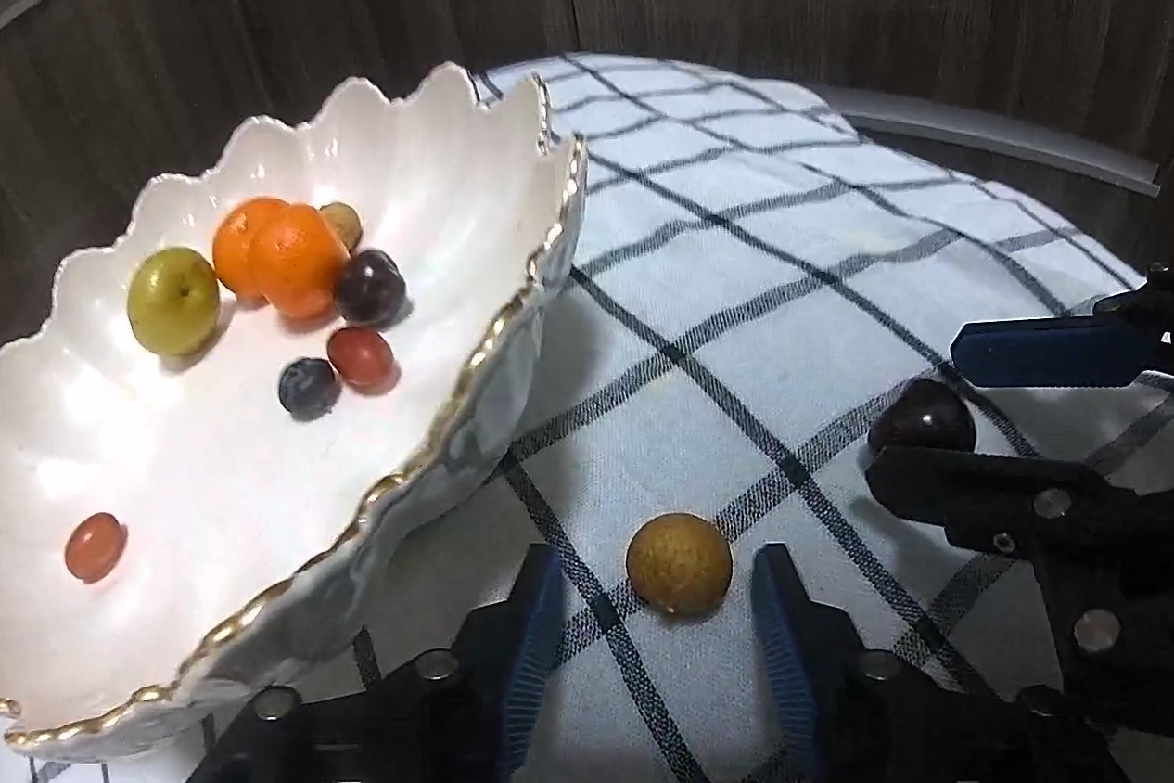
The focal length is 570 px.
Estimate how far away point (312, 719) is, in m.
0.065
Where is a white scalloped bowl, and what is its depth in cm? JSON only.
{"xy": [478, 377], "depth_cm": 8.3}
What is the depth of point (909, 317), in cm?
17.2
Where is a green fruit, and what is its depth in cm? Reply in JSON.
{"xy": [172, 300], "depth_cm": 16.8}
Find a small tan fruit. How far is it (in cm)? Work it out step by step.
Location: (680, 562)
Opposite edges: (679, 512), (679, 621)
Size in the image = 621 - 512 = 109 px
True size: about 2.4 cm
Depth = focal length * true size / size in the image = 570 * 2.4 / 109 = 12.6 cm
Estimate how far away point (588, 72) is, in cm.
33.1
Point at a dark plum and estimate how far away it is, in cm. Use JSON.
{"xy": [921, 418], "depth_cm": 12.6}
